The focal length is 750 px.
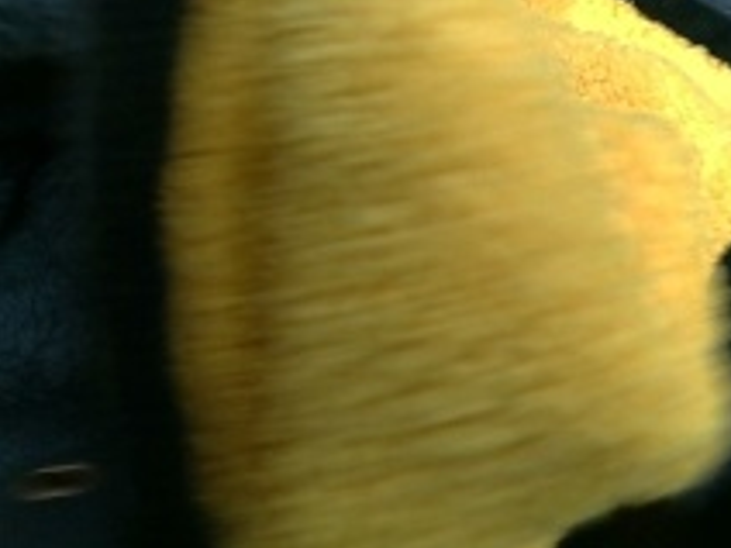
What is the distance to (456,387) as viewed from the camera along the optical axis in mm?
66

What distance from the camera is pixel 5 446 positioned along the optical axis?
96 mm

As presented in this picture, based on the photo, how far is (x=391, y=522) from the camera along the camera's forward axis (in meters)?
0.07

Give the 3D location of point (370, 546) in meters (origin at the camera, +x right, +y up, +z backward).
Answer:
(0.000, -0.025, -0.067)

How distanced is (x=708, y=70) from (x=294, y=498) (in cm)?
12.5

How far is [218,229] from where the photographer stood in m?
0.07

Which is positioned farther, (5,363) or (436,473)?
(5,363)

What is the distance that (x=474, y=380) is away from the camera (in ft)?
0.22

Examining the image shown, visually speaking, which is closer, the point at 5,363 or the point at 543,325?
the point at 543,325

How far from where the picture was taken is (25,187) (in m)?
0.11

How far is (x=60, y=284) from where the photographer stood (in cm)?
10.4

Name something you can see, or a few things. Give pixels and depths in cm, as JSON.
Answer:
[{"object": "yellow panel", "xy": [422, 284], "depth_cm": 6.7}]

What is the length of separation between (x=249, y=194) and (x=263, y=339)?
0.01m

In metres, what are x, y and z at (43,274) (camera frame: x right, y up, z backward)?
(-0.046, 0.000, -0.106)

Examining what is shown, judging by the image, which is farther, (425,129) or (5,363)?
(5,363)

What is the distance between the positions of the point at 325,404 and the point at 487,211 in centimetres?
2.3

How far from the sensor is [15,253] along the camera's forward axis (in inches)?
4.24
